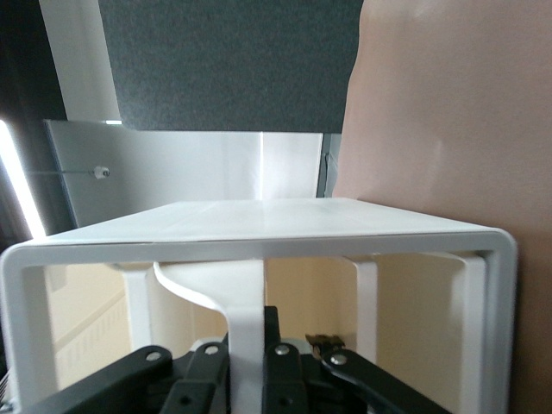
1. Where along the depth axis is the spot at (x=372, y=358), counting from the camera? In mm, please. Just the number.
203
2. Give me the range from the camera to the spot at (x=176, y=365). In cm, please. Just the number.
12
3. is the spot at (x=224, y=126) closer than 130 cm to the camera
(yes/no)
no
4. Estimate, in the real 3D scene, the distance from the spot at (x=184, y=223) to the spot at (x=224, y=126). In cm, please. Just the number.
257
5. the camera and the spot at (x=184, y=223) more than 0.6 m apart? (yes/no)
no
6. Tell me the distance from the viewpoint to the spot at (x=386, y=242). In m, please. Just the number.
0.19
